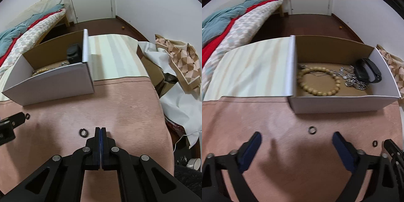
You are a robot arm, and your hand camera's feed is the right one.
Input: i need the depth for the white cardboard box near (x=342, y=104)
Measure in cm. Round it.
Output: roughly 11 cm
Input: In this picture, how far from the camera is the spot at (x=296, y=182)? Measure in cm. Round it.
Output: roughly 11 cm
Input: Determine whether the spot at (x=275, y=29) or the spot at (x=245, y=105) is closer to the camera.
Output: the spot at (x=245, y=105)
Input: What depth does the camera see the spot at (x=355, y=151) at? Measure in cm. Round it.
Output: roughly 7 cm
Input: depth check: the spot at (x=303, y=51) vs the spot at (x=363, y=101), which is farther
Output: the spot at (x=303, y=51)
